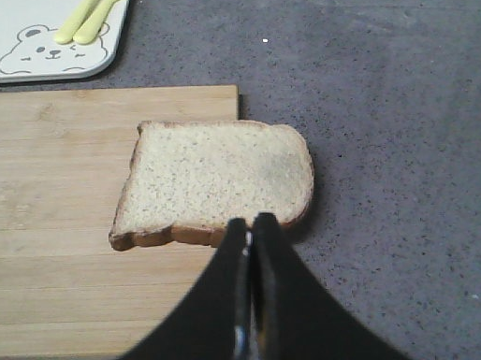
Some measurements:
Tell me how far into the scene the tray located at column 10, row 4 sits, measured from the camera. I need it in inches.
The range from the camera to the tray located at column 10, row 4 is 22.9 in.
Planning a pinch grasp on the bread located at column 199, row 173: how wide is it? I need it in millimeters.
The bread located at column 199, row 173 is approximately 135 mm in width.
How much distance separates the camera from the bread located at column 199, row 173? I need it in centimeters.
The bread located at column 199, row 173 lies at roughly 33.8 cm from the camera.
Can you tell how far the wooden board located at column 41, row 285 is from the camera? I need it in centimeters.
From the lens, the wooden board located at column 41, row 285 is about 29.8 cm away.
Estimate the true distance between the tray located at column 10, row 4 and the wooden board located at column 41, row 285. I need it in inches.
The distance from the tray located at column 10, row 4 to the wooden board located at column 41, row 285 is 16.3 in.
